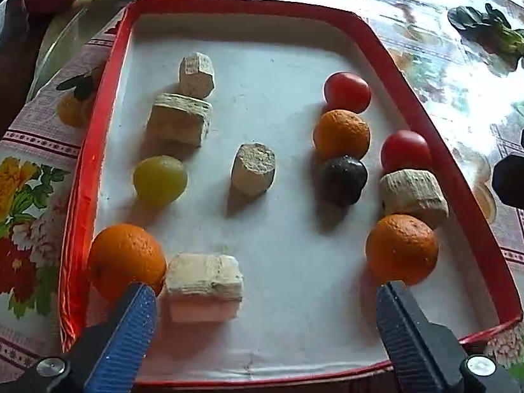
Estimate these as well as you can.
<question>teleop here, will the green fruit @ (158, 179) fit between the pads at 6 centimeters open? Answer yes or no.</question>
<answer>Yes</answer>
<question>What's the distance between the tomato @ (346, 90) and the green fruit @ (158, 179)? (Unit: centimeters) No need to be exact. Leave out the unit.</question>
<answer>14</answer>
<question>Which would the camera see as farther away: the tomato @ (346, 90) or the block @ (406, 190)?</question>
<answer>tomato</answer>
